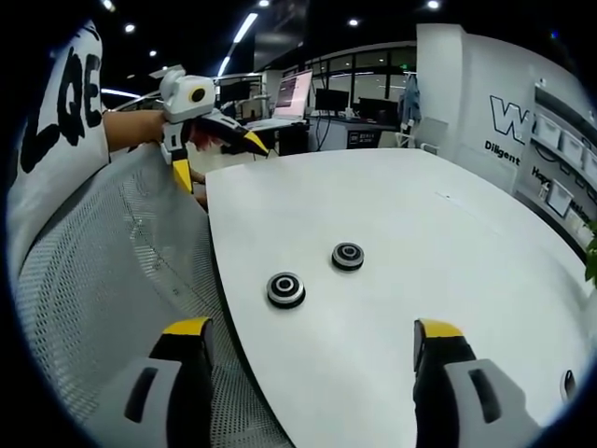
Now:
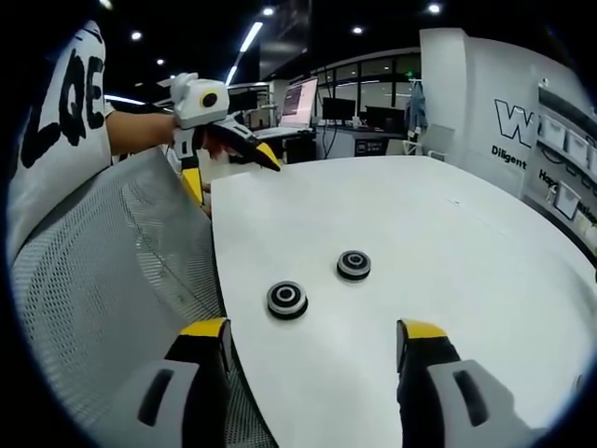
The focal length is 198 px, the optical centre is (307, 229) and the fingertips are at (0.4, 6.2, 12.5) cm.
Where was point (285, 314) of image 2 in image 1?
[284, 303]
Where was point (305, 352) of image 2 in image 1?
[304, 339]
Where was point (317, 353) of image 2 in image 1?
[316, 340]
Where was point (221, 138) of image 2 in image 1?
[209, 130]
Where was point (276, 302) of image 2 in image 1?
[276, 292]
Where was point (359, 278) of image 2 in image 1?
[353, 269]
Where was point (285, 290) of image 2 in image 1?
[284, 281]
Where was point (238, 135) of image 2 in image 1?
[226, 126]
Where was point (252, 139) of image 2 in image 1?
[239, 129]
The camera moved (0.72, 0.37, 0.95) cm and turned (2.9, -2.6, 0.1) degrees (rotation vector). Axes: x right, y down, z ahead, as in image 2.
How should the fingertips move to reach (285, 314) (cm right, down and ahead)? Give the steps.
In image 1: (284, 303)
Lens distortion: small
With the camera's turn undone = (284, 303) rotated by (-2.9, 2.6, -0.1) degrees = (293, 314)
Disparity in x = 293 - 285 = 8 px, too small to triangulate
Estimated depth ≈ 18.7 cm
Right of the camera ≈ -2.3 cm
Down from the camera ≈ 8.6 cm
From the fingertips = (right, down, depth) - fingertips = (-2.3, 8.6, 18.7) - (0.4, 6.2, 12.5) = (-2.7, 2.4, 6.2) cm
Between the fingers? no
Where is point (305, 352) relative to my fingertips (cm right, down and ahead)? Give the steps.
In image 1: (304, 339)
Lens distortion: too large to triangulate
Estimated depth ≈ 16.2 cm
Right of the camera ≈ -0.2 cm
Down from the camera ≈ 11.7 cm
From the fingertips = (right, down, depth) - fingertips = (-0.2, 11.7, 16.2) - (0.4, 6.2, 12.5) = (-0.6, 5.5, 3.7) cm
Between the fingers? no
